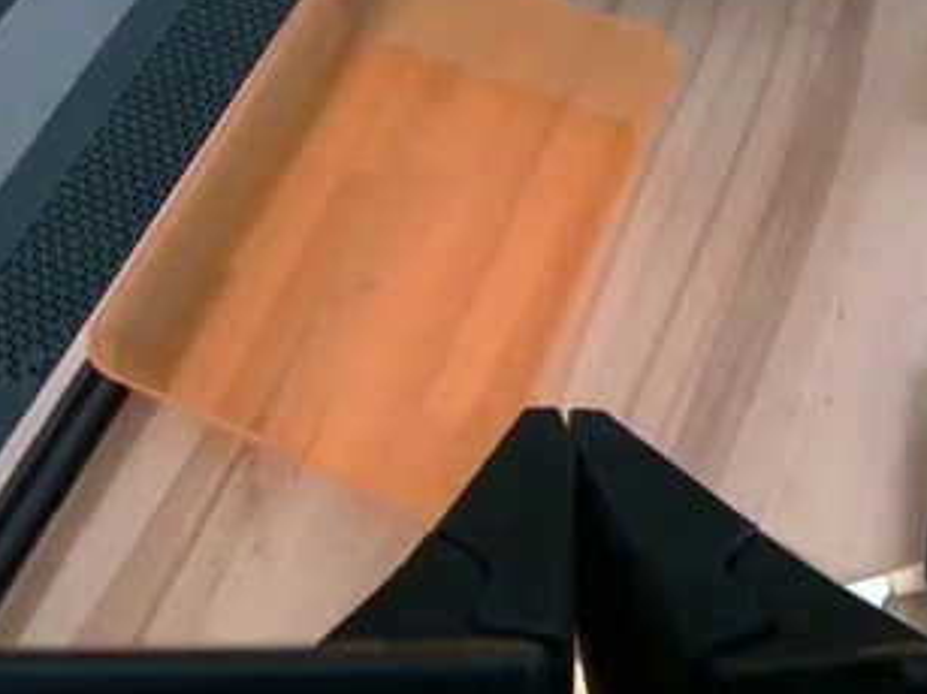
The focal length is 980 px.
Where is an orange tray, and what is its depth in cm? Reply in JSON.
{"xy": [339, 303], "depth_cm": 48.9}
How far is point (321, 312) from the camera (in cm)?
48.7
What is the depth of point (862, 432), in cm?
45.0
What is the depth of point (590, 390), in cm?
46.5
